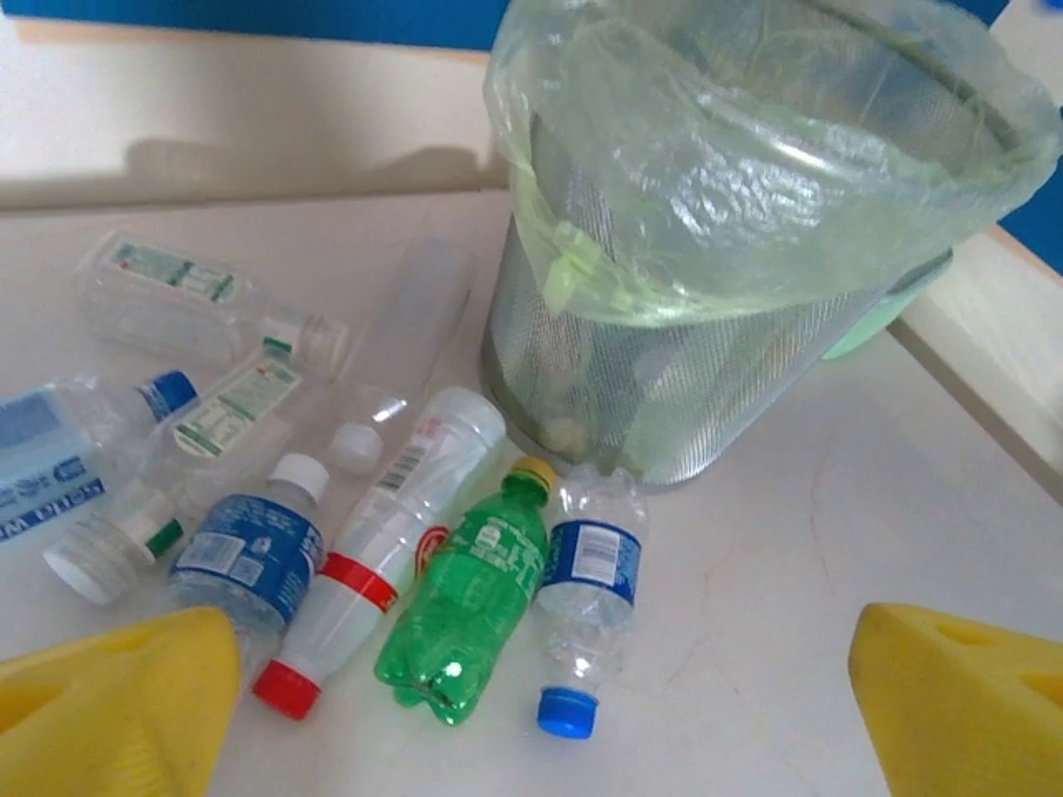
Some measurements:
Operator: Would you say the blue cap located at column 567, row 709 is wider than 1 cm? Return a boolean.
Robot: True
Operator: How wide does the hand have to open to take the green crushed bottle? Tell me briefly.
Robot: Best guess: 5.6 cm.
Operator: Estimate the actual length of the green crushed bottle. Tell me briefly.
Robot: About 16.0 cm.
Operator: The red cap located at column 283, row 688 from the blue cap located at column 567, row 709, distance? Tell me briefly.
Robot: Roughly 14.2 cm.
Operator: How long does the red cap located at column 283, row 688 measure from end to end? Tell me briefly.
Robot: Somewhere around 2.8 cm.
